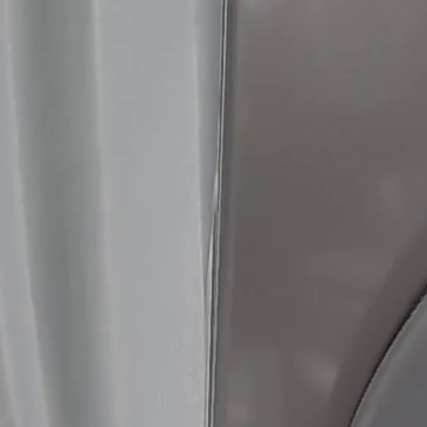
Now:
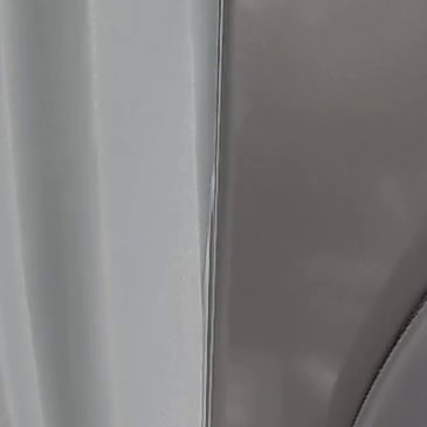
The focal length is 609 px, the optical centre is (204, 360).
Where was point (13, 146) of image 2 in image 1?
[18, 146]
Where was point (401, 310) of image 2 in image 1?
[400, 307]
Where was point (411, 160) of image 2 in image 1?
[409, 160]
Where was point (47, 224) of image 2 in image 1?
[51, 222]
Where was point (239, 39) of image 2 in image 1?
[242, 41]
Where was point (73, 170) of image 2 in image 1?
[77, 169]
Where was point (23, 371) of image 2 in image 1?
[27, 369]
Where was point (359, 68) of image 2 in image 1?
[359, 70]
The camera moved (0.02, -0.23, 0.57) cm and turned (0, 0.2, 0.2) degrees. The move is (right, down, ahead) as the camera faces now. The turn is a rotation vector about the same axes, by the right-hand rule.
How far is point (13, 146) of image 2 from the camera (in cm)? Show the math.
In image 1: (18, 146)
Lens distortion: too large to triangulate
Depth by eye ≈ 69.5 cm
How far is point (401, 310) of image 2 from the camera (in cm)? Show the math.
In image 1: (400, 307)
Lens distortion: too large to triangulate
Depth by eye ≈ 27.2 cm
